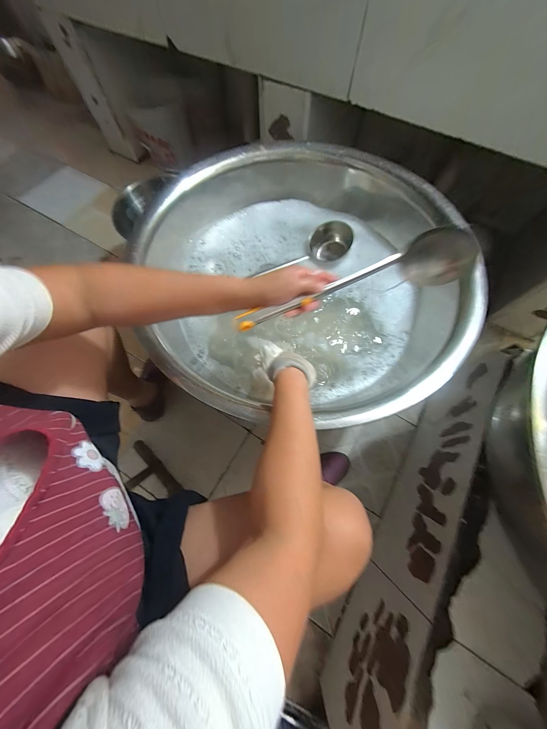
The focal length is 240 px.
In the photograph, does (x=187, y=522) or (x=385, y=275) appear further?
(x=385, y=275)

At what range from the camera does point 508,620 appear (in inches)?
14.81

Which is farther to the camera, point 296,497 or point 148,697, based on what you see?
point 296,497

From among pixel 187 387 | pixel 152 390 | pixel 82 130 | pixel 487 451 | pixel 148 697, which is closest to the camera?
pixel 148 697

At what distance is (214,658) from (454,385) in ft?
2.556

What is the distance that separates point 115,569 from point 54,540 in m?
0.054

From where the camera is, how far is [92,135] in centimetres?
108.5

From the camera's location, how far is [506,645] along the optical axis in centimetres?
36.6

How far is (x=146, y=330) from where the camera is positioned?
1.424ft

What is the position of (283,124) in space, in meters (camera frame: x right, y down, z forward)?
(0.028, -0.714, 0.717)

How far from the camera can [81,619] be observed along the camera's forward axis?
16.1 cm

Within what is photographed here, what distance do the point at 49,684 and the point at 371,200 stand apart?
114.3 cm

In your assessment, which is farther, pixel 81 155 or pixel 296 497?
pixel 81 155

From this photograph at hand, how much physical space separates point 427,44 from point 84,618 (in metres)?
0.967

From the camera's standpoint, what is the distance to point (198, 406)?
0.778m

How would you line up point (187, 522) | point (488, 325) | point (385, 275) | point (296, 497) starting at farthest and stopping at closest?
point (488, 325) → point (385, 275) → point (187, 522) → point (296, 497)

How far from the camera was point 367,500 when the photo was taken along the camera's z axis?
2.248 feet

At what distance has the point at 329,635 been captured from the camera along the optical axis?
57.9cm

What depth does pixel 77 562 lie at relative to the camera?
7.02 inches

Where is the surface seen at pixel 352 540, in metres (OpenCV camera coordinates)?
(0.089, 0.198, 0.270)

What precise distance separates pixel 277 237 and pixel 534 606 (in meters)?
0.908

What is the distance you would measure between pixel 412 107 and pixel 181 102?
861mm

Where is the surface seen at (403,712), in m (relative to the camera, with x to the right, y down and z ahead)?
(0.188, 0.504, 0.348)
